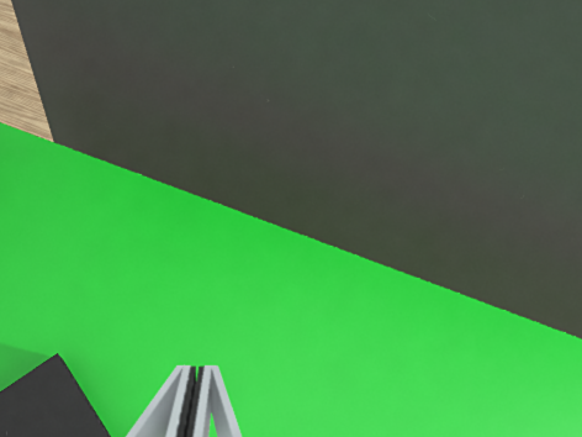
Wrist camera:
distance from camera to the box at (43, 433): 11 in
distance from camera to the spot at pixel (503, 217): 21 in
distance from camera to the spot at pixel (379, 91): 17 in
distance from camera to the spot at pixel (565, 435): 16 in
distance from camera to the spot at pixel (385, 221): 24 in
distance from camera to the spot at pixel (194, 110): 20 in
